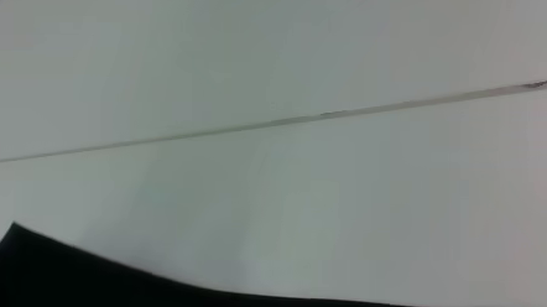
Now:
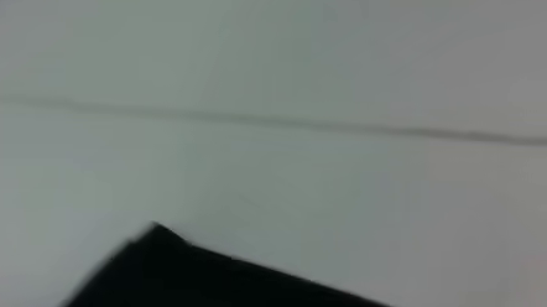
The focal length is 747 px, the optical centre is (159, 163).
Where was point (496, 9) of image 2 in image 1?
[339, 8]
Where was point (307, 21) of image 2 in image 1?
[199, 48]
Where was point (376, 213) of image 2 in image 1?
[256, 194]
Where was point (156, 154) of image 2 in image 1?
[89, 186]
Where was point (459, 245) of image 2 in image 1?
[315, 205]
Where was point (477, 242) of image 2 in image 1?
[328, 199]
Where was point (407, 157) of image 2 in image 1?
[277, 145]
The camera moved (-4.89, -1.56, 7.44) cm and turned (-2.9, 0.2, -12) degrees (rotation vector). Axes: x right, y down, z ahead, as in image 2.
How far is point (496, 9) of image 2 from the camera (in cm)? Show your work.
Match in image 1: (339, 8)
Lens distortion: small
Without the rotation = (339, 8) rotated by (2.9, -0.2, 12) degrees = (371, 10)
Parallax in x = 371 - 496 = -125 px
Pixels from centre = 371 - 159 = 212 px
Depth = (focal length · move right - pixels from centre · move ahead) / parallax = (747 · (-4.89) - 212 · 7.44) / (-125) = (-3652.83 - 1577.28) / (-125) = -5230.11 / (-125) = 41.8 cm
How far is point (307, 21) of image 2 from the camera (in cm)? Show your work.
Match in image 1: (199, 48)
Lens distortion: small
Without the rotation = (199, 48) rotated by (2.9, -0.2, 12) degrees = (224, 20)
Parallax in x = 224 - 307 = -83 px
Pixels from centre = 224 - 159 = 65 px
Depth = (focal length · move right - pixels from centre · move ahead) / parallax = (747 · (-4.89) - 65 · 7.44) / (-83) = (-3652.83 - 483.6) / (-83) = -4136.43 / (-83) = 49.8 cm
